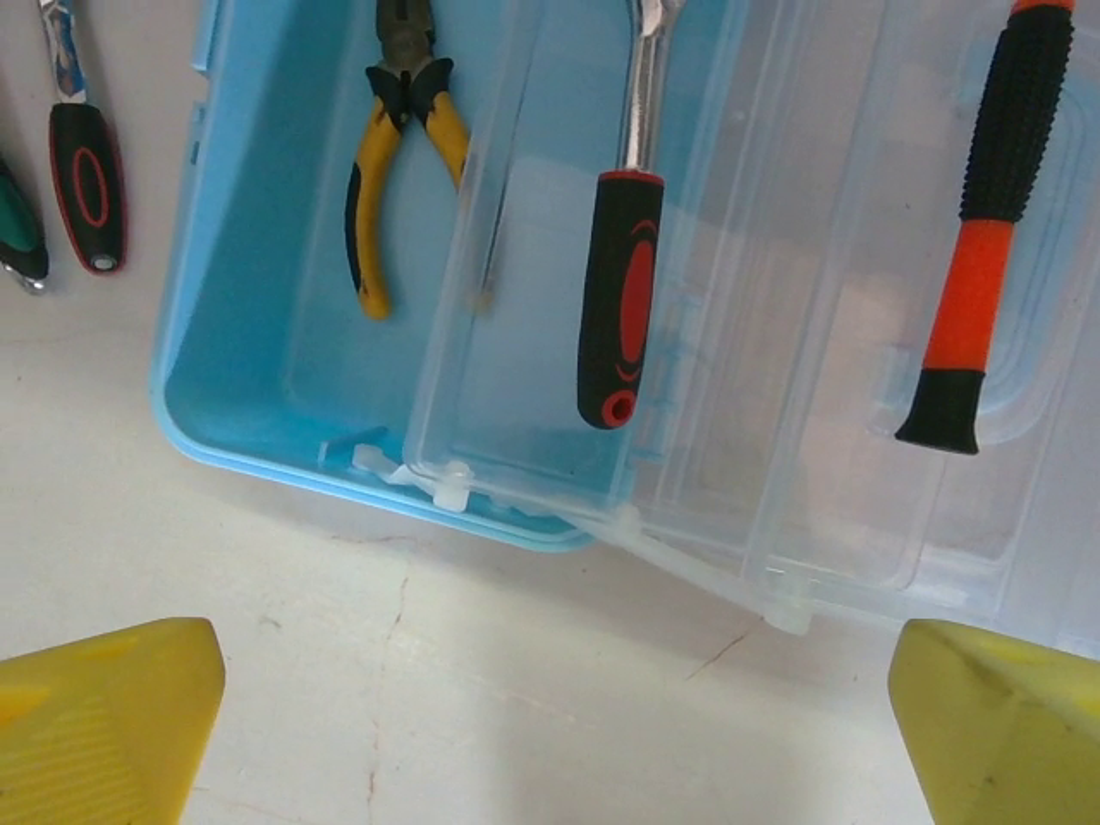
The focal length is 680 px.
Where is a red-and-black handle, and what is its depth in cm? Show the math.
Pixel: (628, 196)
Opposite edges: (603, 429), (632, 171)
Apparent span = sqrt((632 - 603)^2 + (429 - 171)^2) = 260 px
True span: about 6.7 cm
Depth = focal length * true span / apparent span = 680 * 6.7 / 260 = 17.5 cm
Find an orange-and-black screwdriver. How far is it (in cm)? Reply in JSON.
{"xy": [1025, 81], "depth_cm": 13.5}
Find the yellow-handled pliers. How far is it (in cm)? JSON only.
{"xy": [409, 81], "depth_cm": 25.4}
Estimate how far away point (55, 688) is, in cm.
7.1
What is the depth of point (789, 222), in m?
0.25
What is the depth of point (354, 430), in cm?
27.4
